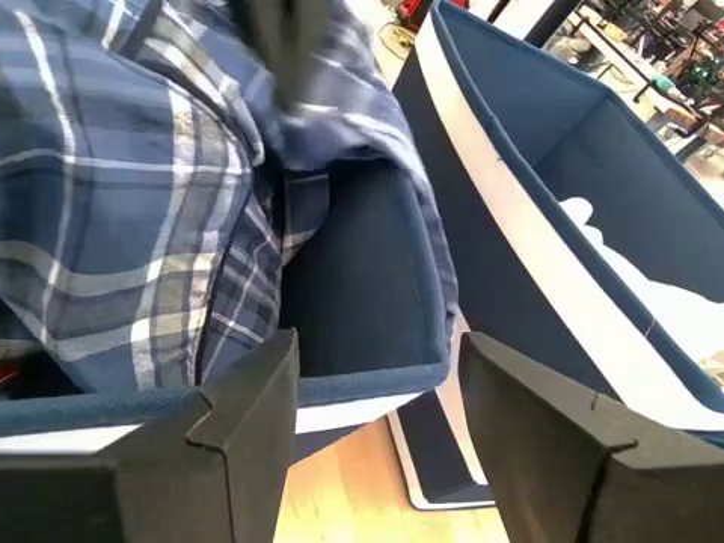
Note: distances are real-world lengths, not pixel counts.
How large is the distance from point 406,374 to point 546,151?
532mm

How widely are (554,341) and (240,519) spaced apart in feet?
0.846

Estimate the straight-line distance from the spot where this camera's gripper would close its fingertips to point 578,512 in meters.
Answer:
0.051

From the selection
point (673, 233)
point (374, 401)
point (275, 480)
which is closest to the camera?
point (275, 480)

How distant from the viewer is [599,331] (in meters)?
0.262

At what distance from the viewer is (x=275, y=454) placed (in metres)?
0.079

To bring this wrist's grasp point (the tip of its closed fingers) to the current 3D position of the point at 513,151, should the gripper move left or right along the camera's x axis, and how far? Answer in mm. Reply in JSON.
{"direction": "right", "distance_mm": 87}

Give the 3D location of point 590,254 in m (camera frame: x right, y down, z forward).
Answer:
(0.120, -0.009, 0.264)

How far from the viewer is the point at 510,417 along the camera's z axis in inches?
3.30

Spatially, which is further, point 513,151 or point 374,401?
point 513,151

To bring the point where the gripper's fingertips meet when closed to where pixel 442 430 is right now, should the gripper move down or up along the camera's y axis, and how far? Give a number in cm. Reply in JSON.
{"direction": "down", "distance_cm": 10.1}

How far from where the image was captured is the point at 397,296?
0.171 meters

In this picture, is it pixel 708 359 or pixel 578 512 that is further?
pixel 708 359

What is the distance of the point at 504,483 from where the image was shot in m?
0.087

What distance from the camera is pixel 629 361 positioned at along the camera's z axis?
0.821ft

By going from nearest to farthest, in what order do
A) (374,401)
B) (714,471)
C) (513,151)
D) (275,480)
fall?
(714,471)
(275,480)
(374,401)
(513,151)

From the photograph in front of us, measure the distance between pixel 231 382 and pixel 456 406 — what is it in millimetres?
305

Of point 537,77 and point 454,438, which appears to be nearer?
point 454,438

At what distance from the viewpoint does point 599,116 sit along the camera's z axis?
56.7cm

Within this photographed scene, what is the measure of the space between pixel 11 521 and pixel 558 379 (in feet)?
0.245

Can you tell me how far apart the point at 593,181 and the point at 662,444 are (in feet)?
1.820

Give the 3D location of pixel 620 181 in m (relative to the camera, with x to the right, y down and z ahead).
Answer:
(0.276, -0.096, 0.536)

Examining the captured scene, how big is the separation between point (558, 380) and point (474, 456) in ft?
0.929

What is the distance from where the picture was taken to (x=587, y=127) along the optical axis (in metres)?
0.575

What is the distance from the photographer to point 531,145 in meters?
0.583

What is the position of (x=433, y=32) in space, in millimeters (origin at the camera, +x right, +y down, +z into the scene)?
(58, -195, 402)

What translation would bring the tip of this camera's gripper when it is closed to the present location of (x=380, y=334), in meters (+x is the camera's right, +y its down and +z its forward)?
(0.001, 0.004, 0.064)
